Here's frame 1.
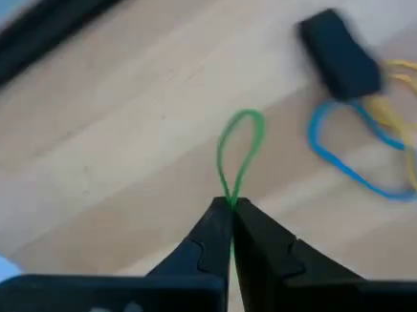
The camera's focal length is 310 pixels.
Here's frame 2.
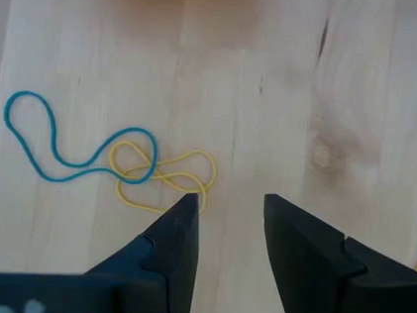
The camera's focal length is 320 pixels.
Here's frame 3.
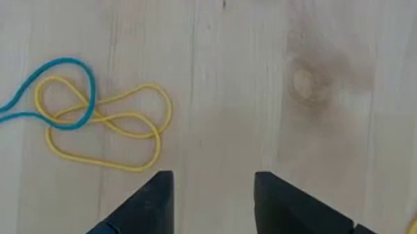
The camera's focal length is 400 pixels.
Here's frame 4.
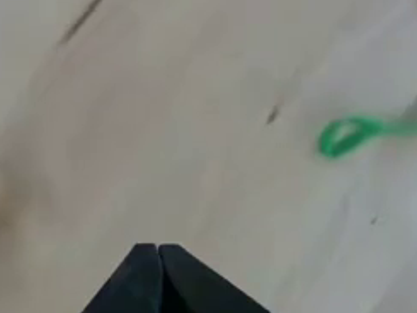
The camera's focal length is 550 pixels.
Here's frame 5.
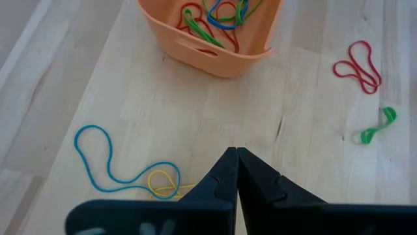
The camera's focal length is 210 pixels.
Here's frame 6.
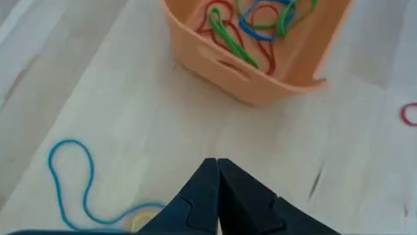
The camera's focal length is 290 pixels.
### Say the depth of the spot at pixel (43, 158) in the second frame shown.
9.1 inches

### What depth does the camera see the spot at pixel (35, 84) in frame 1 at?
7.6 inches

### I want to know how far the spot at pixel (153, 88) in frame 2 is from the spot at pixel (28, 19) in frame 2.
4.6 inches

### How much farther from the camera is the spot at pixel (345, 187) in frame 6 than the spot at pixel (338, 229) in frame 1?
3.5 inches

